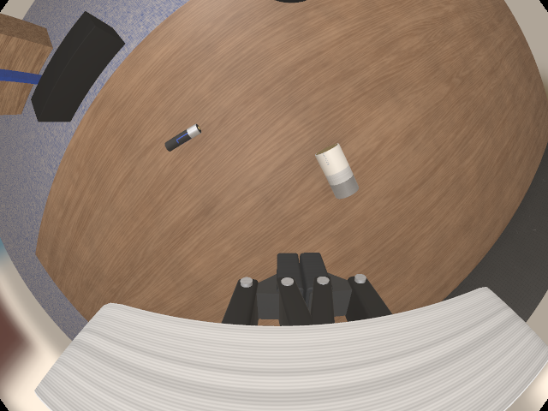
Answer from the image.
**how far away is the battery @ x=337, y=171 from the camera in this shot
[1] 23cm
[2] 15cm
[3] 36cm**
[1] 23cm

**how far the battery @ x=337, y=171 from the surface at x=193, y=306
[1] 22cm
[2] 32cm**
[2] 32cm

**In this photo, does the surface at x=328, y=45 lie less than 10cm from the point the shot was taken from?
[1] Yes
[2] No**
[2] No

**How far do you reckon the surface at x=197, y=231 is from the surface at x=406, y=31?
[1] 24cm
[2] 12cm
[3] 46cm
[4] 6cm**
[3] 46cm

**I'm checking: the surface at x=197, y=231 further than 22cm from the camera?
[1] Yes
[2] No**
[1] Yes

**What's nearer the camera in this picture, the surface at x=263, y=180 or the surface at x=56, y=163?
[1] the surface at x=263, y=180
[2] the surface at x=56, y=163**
[1] the surface at x=263, y=180

